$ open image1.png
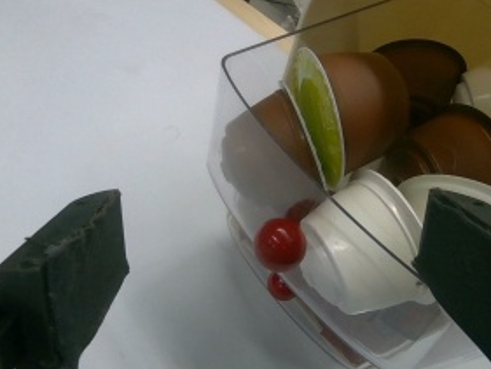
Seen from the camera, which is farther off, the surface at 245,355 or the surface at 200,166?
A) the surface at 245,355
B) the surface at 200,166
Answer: B
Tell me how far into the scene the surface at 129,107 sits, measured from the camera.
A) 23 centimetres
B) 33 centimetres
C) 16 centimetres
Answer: B
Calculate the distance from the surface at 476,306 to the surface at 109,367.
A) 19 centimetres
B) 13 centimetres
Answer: A
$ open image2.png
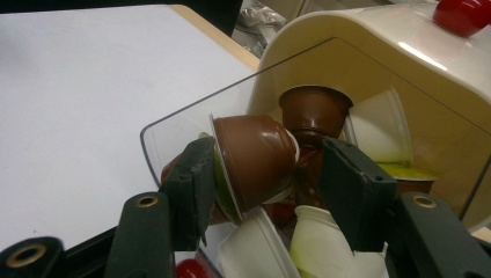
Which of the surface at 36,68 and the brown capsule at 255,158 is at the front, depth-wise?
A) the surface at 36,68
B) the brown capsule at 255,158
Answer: B
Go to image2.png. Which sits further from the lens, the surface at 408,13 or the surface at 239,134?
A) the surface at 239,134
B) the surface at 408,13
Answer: B
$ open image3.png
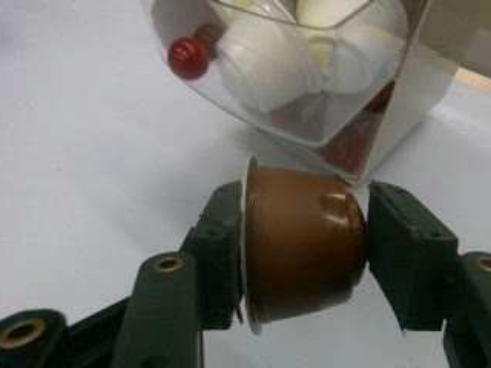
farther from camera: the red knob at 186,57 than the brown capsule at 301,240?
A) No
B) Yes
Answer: B
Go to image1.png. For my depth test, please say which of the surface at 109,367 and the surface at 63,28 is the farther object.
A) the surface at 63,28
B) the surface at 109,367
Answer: A
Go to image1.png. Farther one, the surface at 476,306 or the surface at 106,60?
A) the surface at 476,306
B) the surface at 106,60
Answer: B
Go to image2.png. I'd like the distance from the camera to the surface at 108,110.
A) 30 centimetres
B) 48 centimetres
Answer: A
